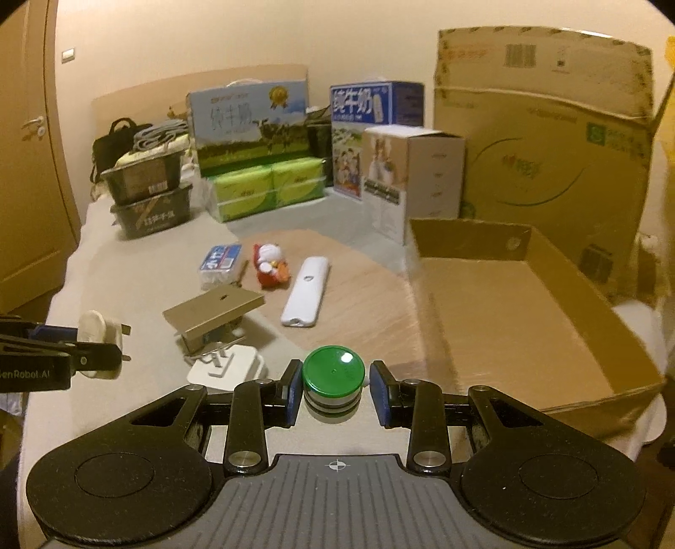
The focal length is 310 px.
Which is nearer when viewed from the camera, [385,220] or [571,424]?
[571,424]

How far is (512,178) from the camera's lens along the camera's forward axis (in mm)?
420

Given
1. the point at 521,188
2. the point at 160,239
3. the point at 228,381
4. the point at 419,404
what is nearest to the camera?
the point at 419,404

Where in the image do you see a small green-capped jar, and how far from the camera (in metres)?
(333, 373), 0.120 metres

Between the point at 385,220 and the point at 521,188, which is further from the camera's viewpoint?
the point at 385,220

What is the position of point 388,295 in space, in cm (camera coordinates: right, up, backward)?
(6.5, -0.4, -39.1)

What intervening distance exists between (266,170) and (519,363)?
0.59 metres

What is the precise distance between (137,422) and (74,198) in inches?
75.14

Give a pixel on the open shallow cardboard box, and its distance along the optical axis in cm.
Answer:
(527,312), 34.4 cm

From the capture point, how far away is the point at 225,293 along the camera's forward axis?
32.7 cm

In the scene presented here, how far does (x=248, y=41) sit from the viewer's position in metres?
1.37

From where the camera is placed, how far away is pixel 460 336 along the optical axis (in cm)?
32.1

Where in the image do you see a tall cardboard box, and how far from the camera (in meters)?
(544, 126), 0.335 meters

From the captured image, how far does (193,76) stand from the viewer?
1292mm

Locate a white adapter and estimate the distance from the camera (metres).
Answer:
(228, 367), 0.258 metres

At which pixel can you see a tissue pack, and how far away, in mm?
(243, 194), 620 mm

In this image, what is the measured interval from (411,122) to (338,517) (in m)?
0.64

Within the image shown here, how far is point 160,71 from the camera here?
47.19 inches

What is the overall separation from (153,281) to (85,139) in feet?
4.74

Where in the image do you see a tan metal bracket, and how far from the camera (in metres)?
(212,310), 0.289 metres

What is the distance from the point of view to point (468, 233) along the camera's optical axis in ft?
1.43

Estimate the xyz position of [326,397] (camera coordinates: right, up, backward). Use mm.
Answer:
(-4, -39, -113)

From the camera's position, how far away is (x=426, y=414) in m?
0.07
